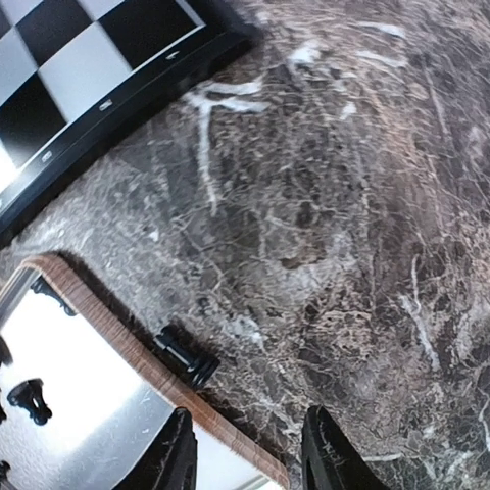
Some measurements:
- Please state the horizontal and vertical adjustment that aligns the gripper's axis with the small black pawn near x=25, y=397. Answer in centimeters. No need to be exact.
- Left: 11 centimeters and down: 4 centimeters.
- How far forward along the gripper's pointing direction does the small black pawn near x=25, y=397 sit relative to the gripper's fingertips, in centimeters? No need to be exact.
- 3 centimeters.
